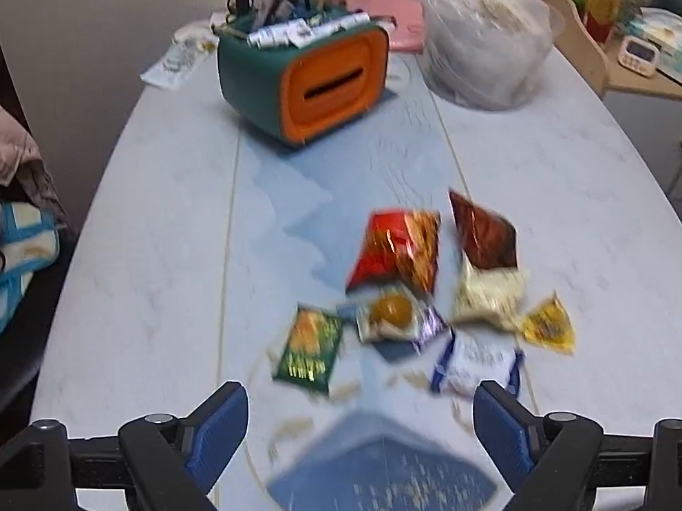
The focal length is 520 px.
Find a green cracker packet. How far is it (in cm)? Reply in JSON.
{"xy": [307, 361], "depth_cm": 46.3}
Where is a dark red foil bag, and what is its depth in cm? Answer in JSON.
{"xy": [487, 236], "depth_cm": 50.7}
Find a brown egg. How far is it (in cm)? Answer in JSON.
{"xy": [395, 308], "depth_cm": 48.8}
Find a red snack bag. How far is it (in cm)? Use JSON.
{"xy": [402, 240], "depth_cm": 49.9}
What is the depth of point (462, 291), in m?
0.491
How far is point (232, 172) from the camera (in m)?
0.637
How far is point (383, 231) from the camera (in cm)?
50.6
